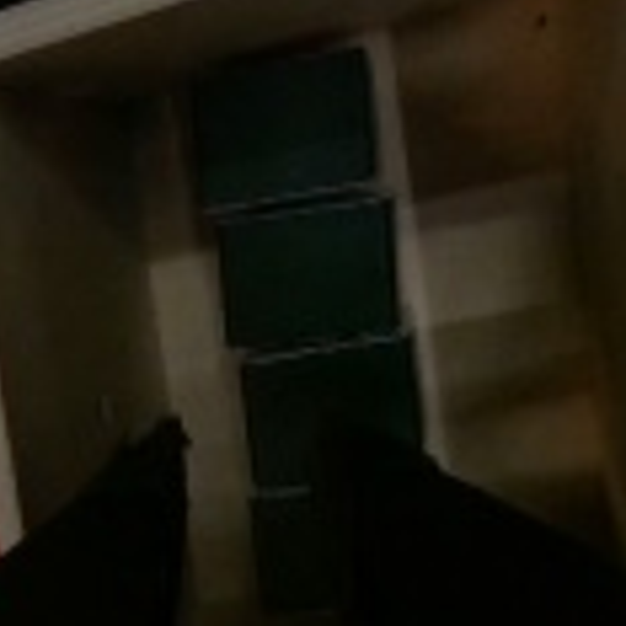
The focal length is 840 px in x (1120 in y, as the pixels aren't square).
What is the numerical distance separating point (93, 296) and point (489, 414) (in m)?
0.10

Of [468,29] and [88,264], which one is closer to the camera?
[88,264]

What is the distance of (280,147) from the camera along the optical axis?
0.581 ft

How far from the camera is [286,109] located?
0.18 metres

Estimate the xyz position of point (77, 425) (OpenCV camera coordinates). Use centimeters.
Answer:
(-4.7, 1.7, 16.5)

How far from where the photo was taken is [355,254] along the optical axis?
178 millimetres

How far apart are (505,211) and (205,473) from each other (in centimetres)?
9.1

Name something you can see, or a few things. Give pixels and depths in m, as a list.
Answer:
- tray (537,259): 0.213 m

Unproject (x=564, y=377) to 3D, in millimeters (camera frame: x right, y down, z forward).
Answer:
(61, 12, 214)

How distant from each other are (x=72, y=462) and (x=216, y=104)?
0.06 metres

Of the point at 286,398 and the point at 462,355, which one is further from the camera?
the point at 462,355

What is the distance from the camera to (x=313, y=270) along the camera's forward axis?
179 mm

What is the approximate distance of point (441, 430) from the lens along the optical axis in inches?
8.55

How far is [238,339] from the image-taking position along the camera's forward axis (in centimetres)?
18.1

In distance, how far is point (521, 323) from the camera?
214 mm

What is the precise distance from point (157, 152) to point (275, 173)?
5.4 centimetres

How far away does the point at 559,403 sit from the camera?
0.21 m

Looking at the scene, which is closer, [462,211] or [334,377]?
[334,377]
